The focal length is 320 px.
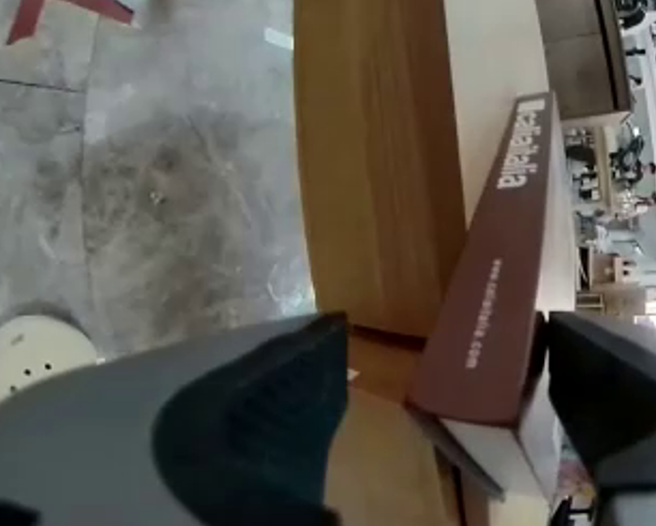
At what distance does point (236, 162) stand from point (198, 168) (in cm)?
6.4

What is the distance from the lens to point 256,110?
52.3cm

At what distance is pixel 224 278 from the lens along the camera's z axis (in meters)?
0.523

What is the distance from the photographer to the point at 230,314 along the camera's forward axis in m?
0.534

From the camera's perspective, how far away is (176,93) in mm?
429

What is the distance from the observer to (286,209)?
59.2 cm

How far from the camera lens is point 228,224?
519mm

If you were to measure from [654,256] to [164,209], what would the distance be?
521.0 cm

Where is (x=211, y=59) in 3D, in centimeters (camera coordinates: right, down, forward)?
(-19.9, -29.1, 45.1)

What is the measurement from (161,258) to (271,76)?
1.120 ft

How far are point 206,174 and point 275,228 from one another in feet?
0.484

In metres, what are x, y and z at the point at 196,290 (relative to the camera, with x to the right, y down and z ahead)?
(-0.186, 0.043, 0.493)

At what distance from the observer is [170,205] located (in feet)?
1.487

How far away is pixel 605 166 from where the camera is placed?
1745 millimetres

